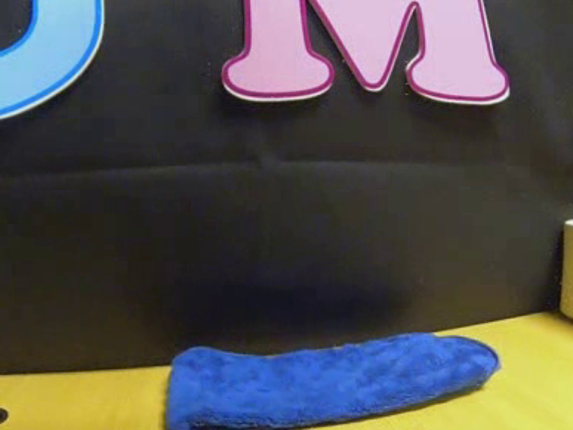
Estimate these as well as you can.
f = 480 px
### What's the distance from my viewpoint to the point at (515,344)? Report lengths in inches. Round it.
22 in or so.

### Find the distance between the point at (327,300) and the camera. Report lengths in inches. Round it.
Roughly 22 in.

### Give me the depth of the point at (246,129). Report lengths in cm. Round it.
It's about 48 cm away.

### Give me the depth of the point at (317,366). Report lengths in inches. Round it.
About 20 in from the camera.

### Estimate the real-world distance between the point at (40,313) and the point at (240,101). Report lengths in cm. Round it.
roughly 35 cm

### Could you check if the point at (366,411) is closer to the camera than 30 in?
yes

